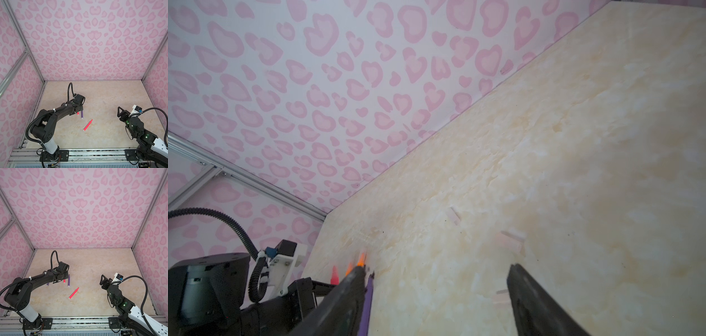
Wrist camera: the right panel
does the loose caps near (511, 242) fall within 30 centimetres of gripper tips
Yes

